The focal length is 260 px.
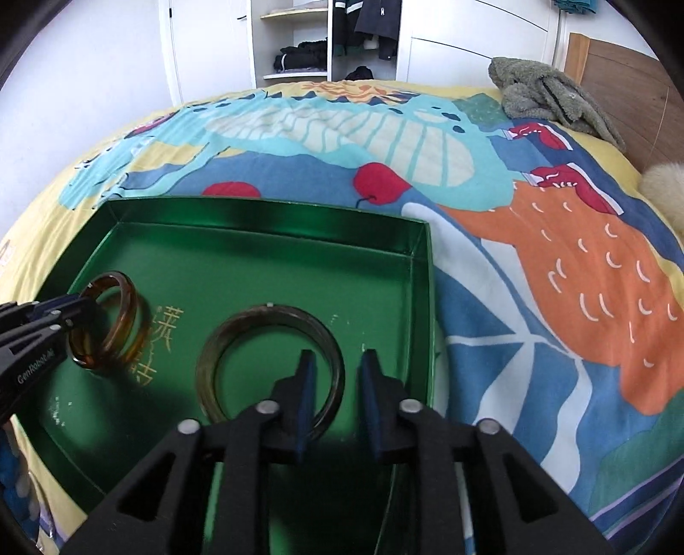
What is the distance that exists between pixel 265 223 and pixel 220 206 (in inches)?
1.49

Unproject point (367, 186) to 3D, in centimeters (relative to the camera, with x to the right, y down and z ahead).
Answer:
(2.3, -8.3, 20.5)

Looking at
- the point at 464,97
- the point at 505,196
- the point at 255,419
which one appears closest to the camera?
the point at 255,419

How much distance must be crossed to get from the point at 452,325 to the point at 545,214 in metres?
0.184

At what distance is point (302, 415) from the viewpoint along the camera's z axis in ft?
0.251

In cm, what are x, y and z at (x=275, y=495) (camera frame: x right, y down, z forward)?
(-2.9, 9.6, 9.0)

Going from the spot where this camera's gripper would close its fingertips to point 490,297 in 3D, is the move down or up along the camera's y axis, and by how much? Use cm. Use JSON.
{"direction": "up", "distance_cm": 3.1}

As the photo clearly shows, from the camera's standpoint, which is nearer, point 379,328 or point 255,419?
point 255,419

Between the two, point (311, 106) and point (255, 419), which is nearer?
point (255, 419)

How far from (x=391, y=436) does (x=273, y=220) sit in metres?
0.152

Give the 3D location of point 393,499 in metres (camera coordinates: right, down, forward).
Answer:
(0.025, 0.095, 0.087)

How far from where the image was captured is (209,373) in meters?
0.116

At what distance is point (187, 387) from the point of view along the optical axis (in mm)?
118

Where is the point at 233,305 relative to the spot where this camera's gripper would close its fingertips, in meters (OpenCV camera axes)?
(-0.065, -0.025, 0.021)

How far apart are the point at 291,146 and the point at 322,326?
225mm

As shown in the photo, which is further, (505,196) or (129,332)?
(505,196)

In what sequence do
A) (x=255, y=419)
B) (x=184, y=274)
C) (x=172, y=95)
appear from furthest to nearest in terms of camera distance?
(x=172, y=95), (x=184, y=274), (x=255, y=419)

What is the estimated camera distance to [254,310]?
13.4 centimetres

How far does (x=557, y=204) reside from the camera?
197mm

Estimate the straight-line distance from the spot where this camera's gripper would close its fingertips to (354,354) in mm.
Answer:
9

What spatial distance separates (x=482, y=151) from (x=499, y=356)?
319 mm

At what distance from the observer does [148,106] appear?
4.349ft

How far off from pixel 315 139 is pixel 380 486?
321 millimetres

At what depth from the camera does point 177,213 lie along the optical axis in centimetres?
18.2

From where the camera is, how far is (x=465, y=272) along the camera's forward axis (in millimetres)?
137

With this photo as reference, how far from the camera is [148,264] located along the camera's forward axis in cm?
16.9

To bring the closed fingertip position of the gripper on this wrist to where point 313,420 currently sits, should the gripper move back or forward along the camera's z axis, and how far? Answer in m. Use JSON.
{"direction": "back", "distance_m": 0.026}
